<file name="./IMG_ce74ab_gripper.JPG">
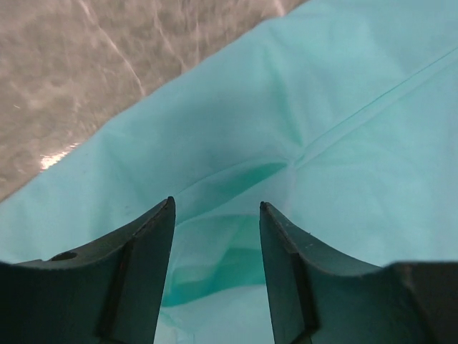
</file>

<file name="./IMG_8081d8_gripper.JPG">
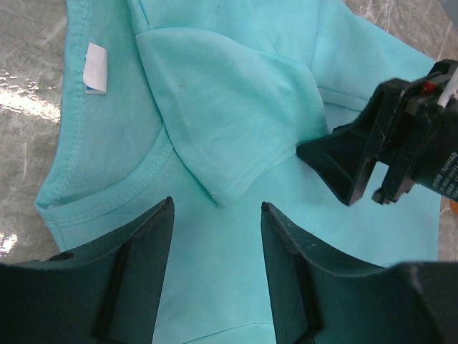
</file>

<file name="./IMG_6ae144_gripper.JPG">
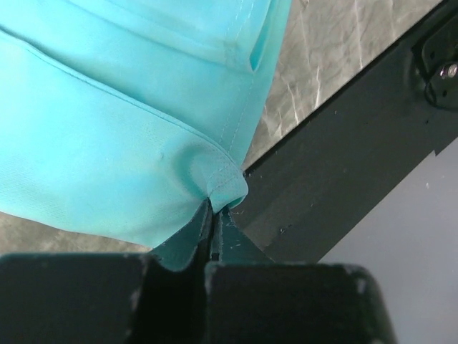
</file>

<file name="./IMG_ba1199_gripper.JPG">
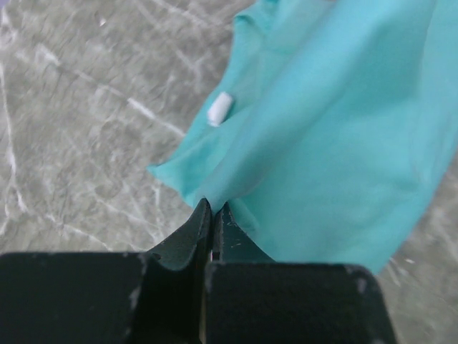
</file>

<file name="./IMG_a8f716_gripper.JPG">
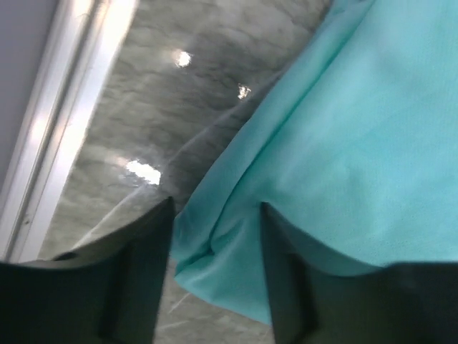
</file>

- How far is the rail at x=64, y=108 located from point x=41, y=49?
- 1.2 inches
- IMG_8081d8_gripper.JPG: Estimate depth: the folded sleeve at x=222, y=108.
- 9.1 inches
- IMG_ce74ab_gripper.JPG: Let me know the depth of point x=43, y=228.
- 7.5 inches
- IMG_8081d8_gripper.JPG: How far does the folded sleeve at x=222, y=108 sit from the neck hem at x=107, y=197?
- 4.4 inches
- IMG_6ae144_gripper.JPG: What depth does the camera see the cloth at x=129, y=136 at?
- 6.9 inches
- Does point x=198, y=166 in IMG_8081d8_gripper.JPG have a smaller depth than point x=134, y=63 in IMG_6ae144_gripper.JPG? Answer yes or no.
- No
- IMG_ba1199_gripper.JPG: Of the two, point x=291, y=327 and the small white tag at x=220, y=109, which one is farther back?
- The small white tag at x=220, y=109
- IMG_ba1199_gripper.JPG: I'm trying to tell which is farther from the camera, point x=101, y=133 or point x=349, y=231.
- Point x=101, y=133
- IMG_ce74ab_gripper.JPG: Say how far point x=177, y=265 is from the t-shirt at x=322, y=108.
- 6.6 inches
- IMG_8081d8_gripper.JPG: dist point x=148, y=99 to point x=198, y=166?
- 2.5 inches
